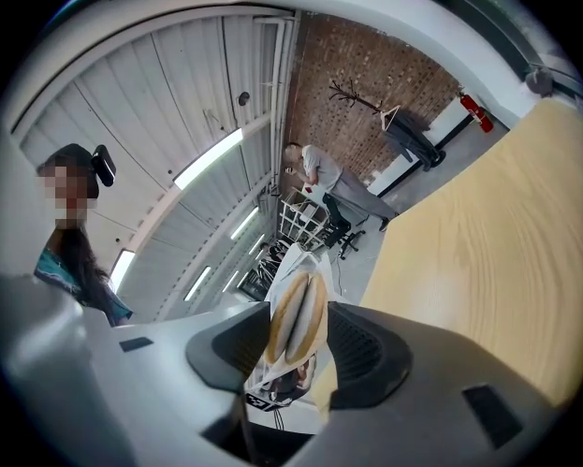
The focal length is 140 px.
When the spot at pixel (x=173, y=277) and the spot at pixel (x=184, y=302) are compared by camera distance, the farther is the spot at pixel (x=184, y=302).
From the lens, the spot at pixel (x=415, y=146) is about 1.30 m away.
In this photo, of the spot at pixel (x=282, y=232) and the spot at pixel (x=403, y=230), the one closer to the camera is the spot at pixel (x=403, y=230).
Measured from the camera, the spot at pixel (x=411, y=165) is 1.71 m away.
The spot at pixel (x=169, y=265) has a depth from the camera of 2.40 m.
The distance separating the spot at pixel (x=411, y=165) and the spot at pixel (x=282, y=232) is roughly 3.90 m.
